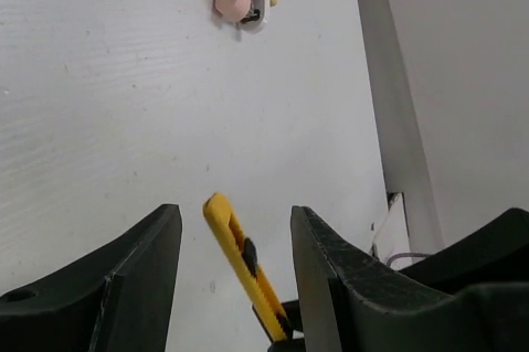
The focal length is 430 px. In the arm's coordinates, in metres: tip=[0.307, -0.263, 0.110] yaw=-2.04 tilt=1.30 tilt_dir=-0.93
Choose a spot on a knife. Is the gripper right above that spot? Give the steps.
Knife: pixel (243, 265)
Spot straight below the gripper: (222, 213)
Error right in the image ≈ 0.016 m
Error up in the image ≈ -0.019 m
Image right, in the arm's axes = (cos(yaw), sin(yaw)) = (cos(-2.04), sin(-2.04)) = (-0.452, -0.892)
Image up, in the arm's axes = (-sin(yaw), cos(yaw)) = (0.892, -0.452)
Move = error right × image right + error up × image up = 0.016 × (-0.452, -0.892) + (-0.019) × (0.892, -0.452) = (-0.024, -0.006) m
Goal = tip + move = (0.307, -0.263) + (-0.024, -0.006) = (0.283, -0.269) m
Distance to move = √((-0.024)² + (-0.006)²) = 0.025 m
Lined up (within 0.02 m)? 0.025 ≥ 0.02, so no
